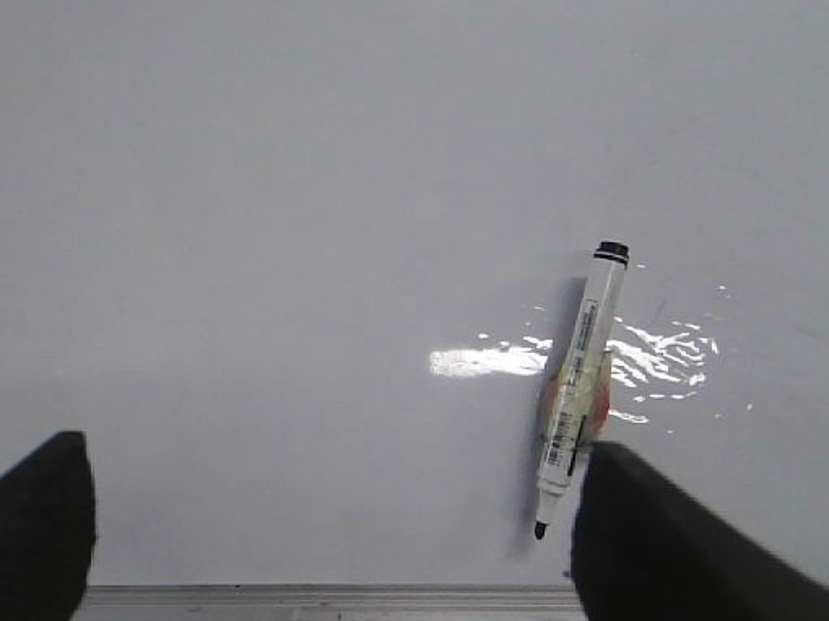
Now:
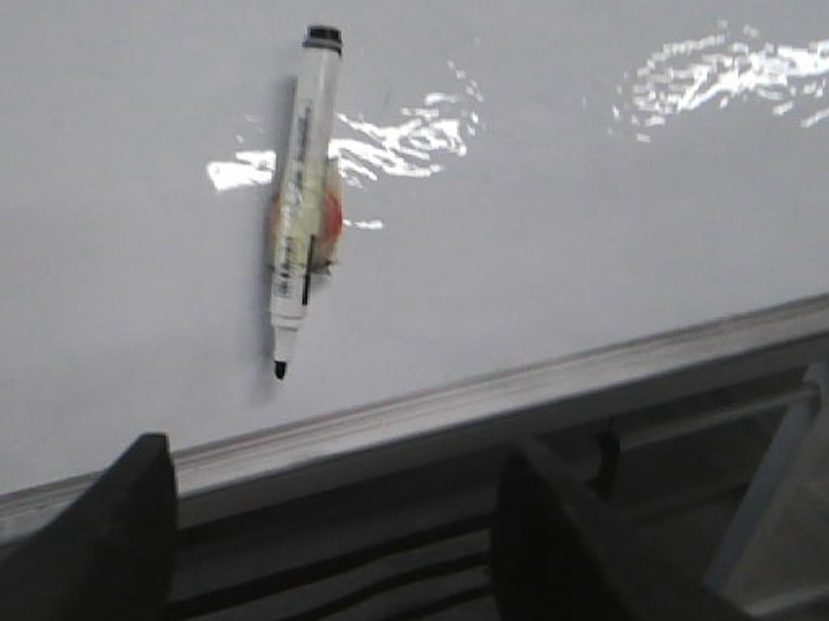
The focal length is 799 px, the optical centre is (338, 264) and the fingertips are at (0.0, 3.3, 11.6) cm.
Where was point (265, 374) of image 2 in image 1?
[524, 533]
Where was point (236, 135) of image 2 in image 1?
[525, 320]
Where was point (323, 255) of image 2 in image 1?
[590, 436]
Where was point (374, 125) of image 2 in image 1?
[646, 331]
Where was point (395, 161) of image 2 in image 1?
[662, 366]
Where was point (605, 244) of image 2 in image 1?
out of view
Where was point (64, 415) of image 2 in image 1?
[353, 530]
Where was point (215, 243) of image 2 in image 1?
[495, 407]
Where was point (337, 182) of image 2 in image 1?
[608, 375]
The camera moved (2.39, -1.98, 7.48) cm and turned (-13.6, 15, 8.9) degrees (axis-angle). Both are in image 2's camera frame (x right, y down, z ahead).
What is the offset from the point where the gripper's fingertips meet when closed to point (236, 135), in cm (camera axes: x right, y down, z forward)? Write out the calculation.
Match in image 1: (525, 320)
Lens distortion: small
With the camera's turn undone = (525, 320) rotated by (13.6, -15, -8.9) degrees = (305, 116)
Disparity in x = 305 - 236 = 69 px
Pixels from centre = 305 - 338 = -33 px
Depth = (focal length × move right - pixels from centre × move ahead) / disparity = (799 × 2.39 - (-33) × 7.48) / 69 = (1909.61 - (-246.84)) / 69 = 2156.45 / 69 = 31.3 cm
Right of the camera = (x - centre x) × depth / focal length = (236 - 338) × 31.3 / 799 = -4.0 cm
Down from the camera = (y - centre y) × depth / focal length = (135 - 264) × 31.3 / 799 = -5.1 cm
From the fingertips = (right, down, depth) - fingertips = (-4.0, -5.1, 31.3) - (0.0, 3.3, 11.6) = (-4.0, -8.4, 19.7) cm
If I closed now, would that point be between the fingertips? no
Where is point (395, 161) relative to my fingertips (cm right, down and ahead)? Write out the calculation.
Match in image 1: (662, 366)
Lens distortion: small, but the shift is too small to rely on once the turn is undone
Depth by eye ≈ 33.2 cm
Right of the camera = (x - centre x) × depth / focal length = (395 - 338) × 33.2 / 799 = 2.4 cm
Down from the camera = (y - centre y) × depth / focal length = (161 - 264) × 33.2 / 799 = -4.3 cm
From the fingertips = (right, down, depth) - fingertips = (2.4, -4.3, 33.2) - (0.0, 3.3, 11.6) = (2.4, -7.6, 21.6) cm
If I closed now, would that point be between the fingertips? no
